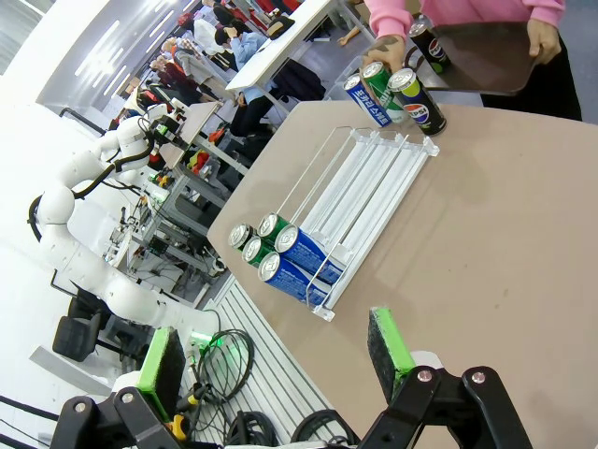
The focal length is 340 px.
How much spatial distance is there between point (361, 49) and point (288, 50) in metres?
1.720

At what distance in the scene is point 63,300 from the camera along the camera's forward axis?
2.990 m

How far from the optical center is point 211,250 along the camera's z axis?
2.948 metres

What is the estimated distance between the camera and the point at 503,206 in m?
0.446

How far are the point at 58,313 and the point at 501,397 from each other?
3.884m

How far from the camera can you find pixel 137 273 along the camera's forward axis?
3.291m

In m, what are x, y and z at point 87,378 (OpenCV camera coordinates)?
(-0.692, 0.474, 0.884)

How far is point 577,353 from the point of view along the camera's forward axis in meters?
0.278

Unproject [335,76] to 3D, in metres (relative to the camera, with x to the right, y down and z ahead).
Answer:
(0.372, -1.599, 3.213)

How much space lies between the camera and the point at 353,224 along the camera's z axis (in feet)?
2.161

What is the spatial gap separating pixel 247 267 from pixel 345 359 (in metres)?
0.423

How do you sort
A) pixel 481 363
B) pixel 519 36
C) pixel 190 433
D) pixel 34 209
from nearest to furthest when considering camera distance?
pixel 481 363, pixel 519 36, pixel 34 209, pixel 190 433

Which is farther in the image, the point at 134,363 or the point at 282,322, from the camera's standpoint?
the point at 134,363

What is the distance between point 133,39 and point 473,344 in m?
5.335

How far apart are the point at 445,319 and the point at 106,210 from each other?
305.7 cm

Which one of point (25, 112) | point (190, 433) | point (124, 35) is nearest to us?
point (190, 433)

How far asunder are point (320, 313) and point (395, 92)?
41.9 cm

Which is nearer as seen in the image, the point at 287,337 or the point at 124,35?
the point at 287,337

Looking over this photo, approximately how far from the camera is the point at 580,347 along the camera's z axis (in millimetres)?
278

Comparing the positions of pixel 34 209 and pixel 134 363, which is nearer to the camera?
pixel 34 209

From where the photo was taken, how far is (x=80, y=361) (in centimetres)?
279.2

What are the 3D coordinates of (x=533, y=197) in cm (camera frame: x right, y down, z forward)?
(34.1, -5.1, 41.3)

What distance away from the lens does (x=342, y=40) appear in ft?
11.665
